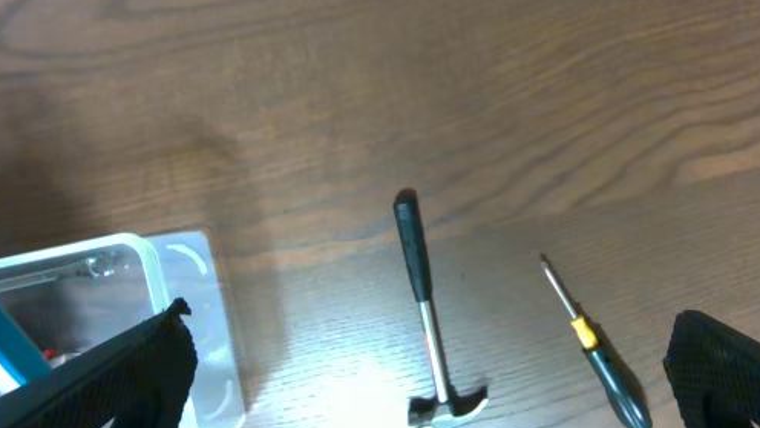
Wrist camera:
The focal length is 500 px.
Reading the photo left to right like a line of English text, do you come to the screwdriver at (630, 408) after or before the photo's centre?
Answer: after
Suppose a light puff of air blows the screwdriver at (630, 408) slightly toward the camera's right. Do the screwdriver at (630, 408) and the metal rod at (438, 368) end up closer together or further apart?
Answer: further apart
